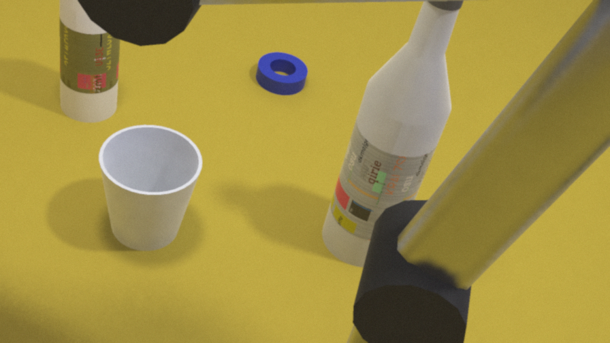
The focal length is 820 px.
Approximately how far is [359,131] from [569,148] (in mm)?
310

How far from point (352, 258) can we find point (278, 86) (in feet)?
0.871

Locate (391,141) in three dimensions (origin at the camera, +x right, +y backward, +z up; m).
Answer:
(0.073, -0.702, 0.026)

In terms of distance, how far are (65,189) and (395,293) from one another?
419 mm

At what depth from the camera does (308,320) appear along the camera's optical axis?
29.61 inches

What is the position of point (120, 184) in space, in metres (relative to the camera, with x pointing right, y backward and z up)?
(-0.158, -0.705, -0.011)

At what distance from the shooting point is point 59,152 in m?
0.845

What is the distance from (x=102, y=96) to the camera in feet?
2.850

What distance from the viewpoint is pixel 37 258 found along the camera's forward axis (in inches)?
29.25

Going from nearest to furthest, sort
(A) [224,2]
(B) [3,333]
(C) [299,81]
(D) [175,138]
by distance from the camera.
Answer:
(A) [224,2], (B) [3,333], (D) [175,138], (C) [299,81]

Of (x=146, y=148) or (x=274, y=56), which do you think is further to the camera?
(x=274, y=56)

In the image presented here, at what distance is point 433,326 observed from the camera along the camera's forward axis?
0.526 m

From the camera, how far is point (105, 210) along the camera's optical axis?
0.800 metres

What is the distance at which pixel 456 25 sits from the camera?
3.881ft

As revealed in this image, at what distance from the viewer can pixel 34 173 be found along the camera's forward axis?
0.818 meters

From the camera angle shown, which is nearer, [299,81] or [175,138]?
[175,138]

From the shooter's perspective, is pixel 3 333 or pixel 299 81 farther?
pixel 299 81

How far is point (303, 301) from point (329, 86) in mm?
339

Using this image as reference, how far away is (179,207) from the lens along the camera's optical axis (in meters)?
0.740

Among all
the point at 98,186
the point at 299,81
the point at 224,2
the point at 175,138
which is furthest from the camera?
the point at 299,81

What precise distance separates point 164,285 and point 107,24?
0.326 meters

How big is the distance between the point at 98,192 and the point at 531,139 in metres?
0.500

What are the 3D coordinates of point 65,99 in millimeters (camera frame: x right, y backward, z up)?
(-254, -874, 76)
